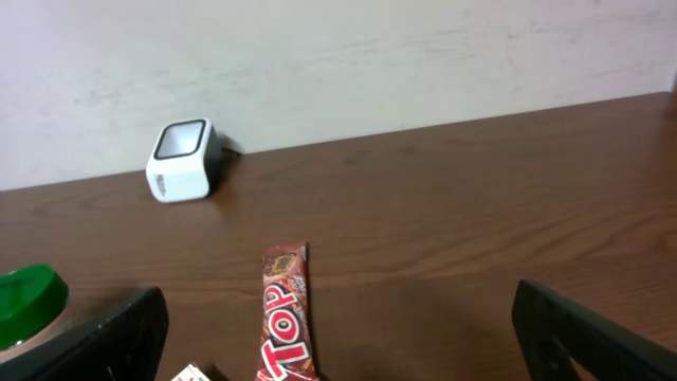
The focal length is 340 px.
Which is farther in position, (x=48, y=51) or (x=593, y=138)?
(x=48, y=51)

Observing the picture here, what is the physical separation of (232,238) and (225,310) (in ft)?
0.360

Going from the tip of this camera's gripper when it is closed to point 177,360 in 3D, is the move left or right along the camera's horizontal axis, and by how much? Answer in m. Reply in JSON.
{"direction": "left", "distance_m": 0.129}

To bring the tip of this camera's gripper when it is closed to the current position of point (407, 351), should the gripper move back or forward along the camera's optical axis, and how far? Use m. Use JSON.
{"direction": "forward", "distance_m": 0.156}

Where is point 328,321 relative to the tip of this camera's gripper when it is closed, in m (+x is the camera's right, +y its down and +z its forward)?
(-0.006, 0.075, 0.191)

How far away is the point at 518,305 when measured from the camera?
0.296 feet

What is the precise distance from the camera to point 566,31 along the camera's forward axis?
1.680 ft

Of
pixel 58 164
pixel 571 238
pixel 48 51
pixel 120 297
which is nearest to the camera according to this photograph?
pixel 571 238

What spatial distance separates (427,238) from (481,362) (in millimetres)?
135

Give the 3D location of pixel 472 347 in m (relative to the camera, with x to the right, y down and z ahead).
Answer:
(0.098, 0.114, 0.245)

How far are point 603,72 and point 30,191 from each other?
1022 millimetres

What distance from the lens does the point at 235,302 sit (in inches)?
12.64

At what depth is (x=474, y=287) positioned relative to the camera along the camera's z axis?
290mm

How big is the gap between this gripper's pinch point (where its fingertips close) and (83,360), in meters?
0.057

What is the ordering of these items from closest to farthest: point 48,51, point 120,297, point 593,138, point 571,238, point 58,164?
point 571,238 → point 120,297 → point 593,138 → point 48,51 → point 58,164

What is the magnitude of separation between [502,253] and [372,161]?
9.53 inches

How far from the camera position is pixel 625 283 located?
0.269 meters

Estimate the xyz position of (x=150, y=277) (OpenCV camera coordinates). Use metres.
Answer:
(-0.201, 0.097, 0.371)

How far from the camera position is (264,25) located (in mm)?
510

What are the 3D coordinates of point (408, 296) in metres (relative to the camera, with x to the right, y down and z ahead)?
(0.063, 0.092, 0.294)

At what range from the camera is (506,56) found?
1.741 ft

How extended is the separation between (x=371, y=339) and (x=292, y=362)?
65mm

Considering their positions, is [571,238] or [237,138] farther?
[237,138]

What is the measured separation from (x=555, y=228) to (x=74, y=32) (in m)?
0.697

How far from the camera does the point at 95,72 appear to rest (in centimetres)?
54.7

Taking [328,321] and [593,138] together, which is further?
[593,138]

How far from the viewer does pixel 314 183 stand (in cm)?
48.6
